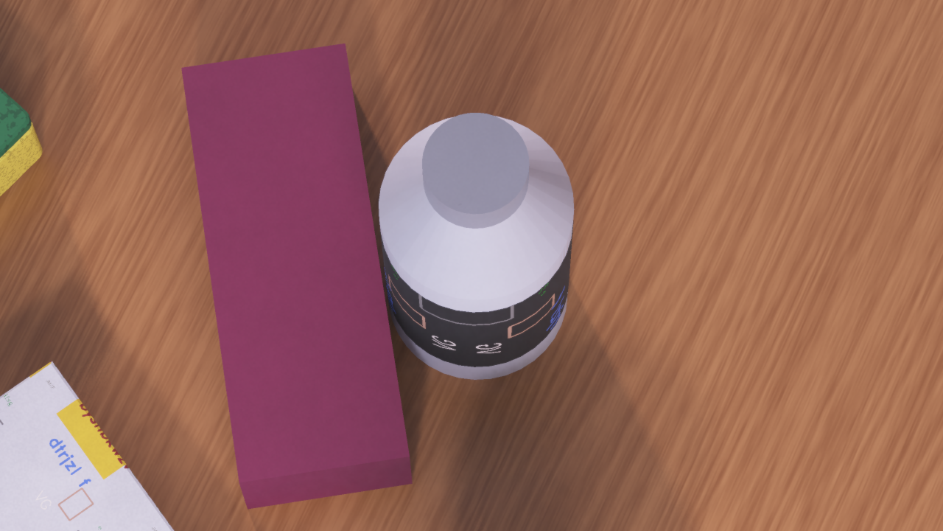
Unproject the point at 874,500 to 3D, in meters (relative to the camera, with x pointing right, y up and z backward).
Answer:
(0.125, -0.073, -1.005)

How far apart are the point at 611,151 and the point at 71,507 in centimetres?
20.9

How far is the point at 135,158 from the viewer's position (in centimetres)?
104.0

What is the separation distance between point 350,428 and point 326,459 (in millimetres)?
12

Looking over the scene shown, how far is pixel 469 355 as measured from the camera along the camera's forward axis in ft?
3.248

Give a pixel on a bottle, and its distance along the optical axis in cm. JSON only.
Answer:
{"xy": [477, 245], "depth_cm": 92.1}

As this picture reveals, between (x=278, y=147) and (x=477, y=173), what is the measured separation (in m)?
0.116

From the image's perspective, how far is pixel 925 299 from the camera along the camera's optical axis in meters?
1.024

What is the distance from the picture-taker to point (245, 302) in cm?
98.9

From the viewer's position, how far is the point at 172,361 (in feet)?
3.344

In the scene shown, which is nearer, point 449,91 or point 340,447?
point 340,447

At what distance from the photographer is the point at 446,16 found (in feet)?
3.456

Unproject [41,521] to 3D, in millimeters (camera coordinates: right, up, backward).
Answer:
(-128, -76, -965)

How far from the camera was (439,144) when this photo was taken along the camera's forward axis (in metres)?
0.908

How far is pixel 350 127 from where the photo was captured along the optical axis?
1.005 meters

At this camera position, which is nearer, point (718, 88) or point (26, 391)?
point (26, 391)

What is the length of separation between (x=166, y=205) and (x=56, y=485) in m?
0.111
